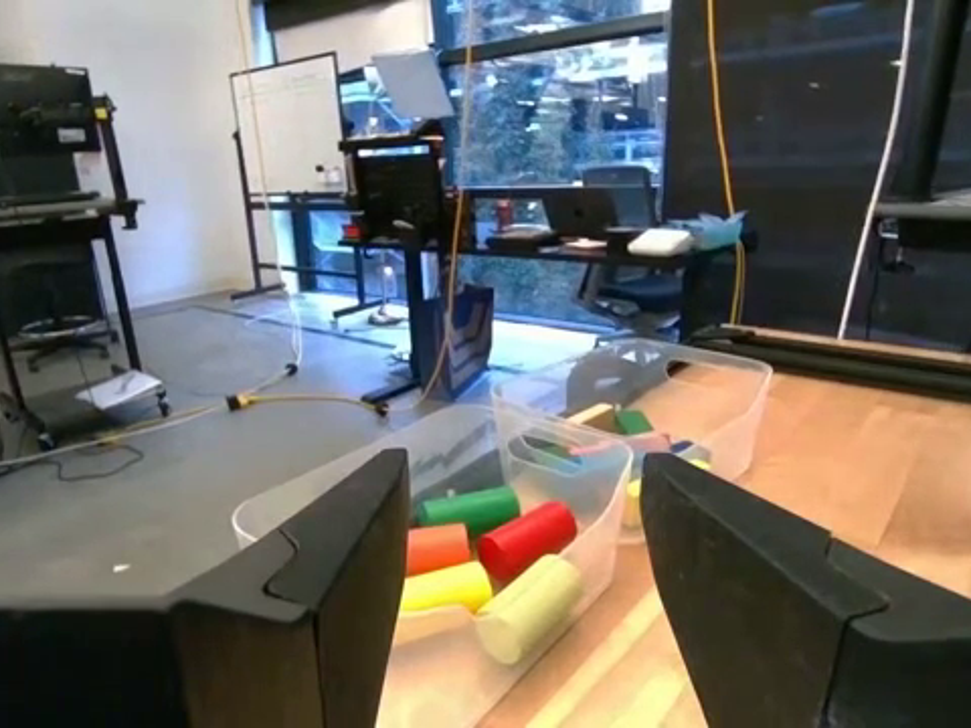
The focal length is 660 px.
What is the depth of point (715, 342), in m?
0.81
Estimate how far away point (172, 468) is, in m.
2.50
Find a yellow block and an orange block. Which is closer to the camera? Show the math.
Yellow block: pixel (522, 615), depth ~ 32.2 cm
Orange block: pixel (437, 549), depth ~ 37.6 cm
Comparison: 32.2 < 37.6
Closer to the camera: yellow block
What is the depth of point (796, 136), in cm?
269.1
